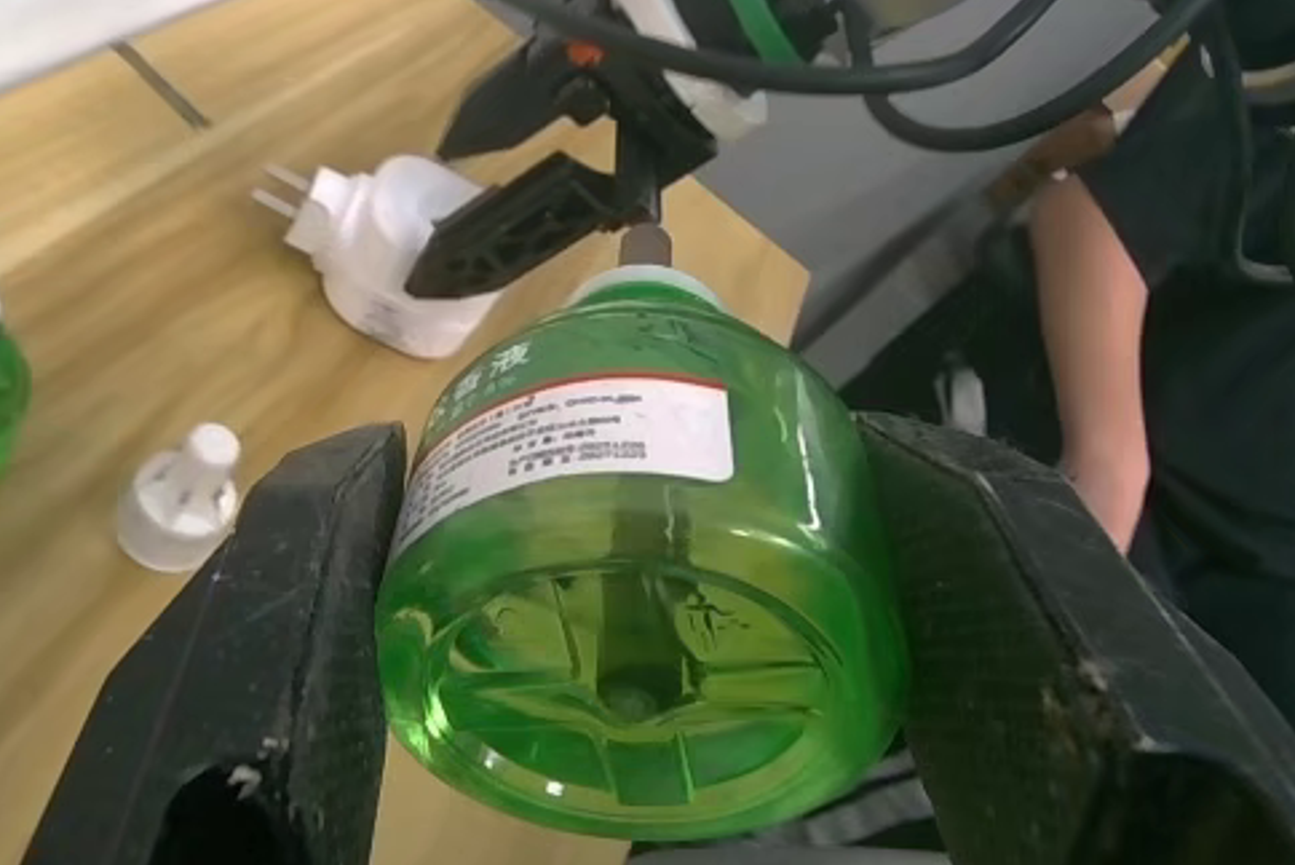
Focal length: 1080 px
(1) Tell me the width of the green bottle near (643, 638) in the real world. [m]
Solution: roughly 0.040 m
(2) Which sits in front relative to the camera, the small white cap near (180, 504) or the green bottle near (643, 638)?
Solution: the green bottle
